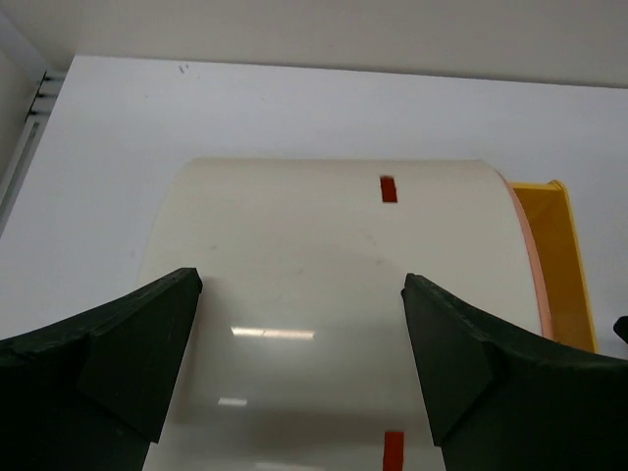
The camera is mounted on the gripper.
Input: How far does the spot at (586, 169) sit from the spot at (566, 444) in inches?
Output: A straight line from the spot at (566, 444) to the spot at (586, 169) would be 20.5 inches long.
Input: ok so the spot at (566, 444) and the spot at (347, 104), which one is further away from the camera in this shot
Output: Seen from the camera, of the spot at (566, 444) and the spot at (347, 104) the further one is the spot at (347, 104).
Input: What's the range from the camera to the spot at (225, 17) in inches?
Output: Measured from the camera, the spot at (225, 17) is 18.5 inches away.
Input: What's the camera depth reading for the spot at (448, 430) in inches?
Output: The spot at (448, 430) sits 4.1 inches from the camera.
